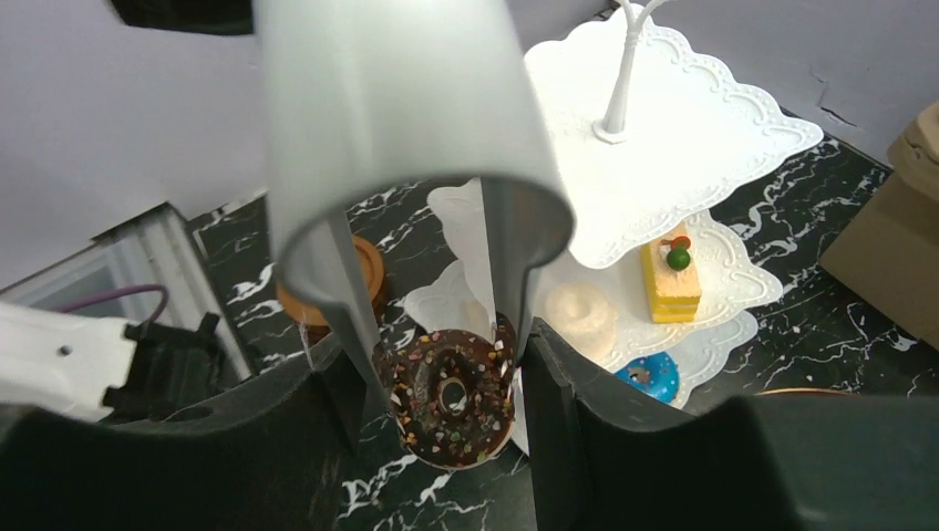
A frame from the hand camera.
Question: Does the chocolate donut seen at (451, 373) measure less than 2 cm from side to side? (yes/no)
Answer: no

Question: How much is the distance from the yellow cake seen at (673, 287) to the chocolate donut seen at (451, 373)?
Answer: around 22.4 cm

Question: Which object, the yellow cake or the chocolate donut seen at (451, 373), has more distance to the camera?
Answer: the yellow cake

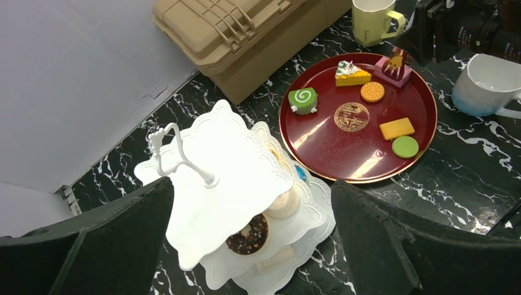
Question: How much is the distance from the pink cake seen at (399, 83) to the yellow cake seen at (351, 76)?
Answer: around 9.5 cm

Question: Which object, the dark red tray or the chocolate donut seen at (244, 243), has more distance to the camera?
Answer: the dark red tray

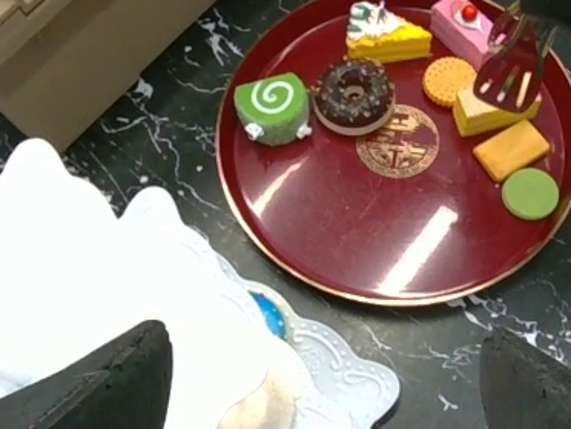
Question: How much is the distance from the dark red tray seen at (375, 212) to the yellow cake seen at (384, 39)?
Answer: around 15.1 cm

